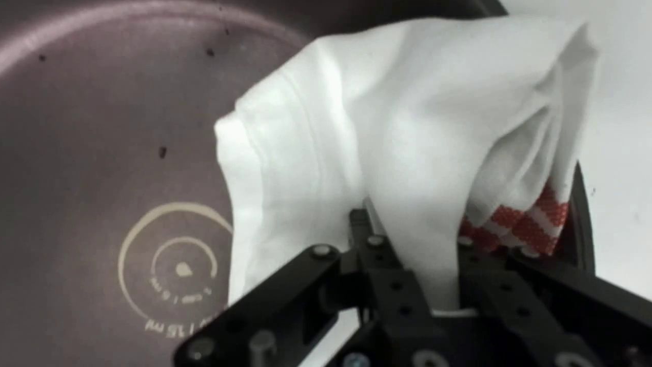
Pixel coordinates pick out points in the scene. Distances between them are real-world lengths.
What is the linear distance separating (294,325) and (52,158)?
0.473 feet

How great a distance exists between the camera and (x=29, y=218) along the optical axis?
172 millimetres

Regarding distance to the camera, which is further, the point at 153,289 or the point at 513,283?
the point at 153,289

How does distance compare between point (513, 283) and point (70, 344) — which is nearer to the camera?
point (513, 283)

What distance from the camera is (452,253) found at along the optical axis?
0.117m

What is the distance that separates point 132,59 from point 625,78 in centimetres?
24.4

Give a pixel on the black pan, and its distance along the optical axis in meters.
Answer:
[101,177], 0.173 meters

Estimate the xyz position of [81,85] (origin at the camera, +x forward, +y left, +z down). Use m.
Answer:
(0.169, 0.109, -0.044)

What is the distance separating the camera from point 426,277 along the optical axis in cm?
11.5

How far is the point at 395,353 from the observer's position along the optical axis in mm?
73

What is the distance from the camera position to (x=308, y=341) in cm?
10.8

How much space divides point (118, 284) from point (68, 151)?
0.065 metres

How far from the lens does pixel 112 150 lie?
6.80 inches

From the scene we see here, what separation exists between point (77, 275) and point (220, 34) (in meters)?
0.130

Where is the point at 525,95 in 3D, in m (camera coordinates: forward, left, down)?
(0.128, -0.068, -0.030)

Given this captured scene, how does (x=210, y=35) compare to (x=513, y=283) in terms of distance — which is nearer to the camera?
(x=513, y=283)

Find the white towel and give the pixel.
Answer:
(408, 117)

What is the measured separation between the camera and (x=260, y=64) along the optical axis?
175 millimetres

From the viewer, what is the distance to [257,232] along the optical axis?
16.9 cm
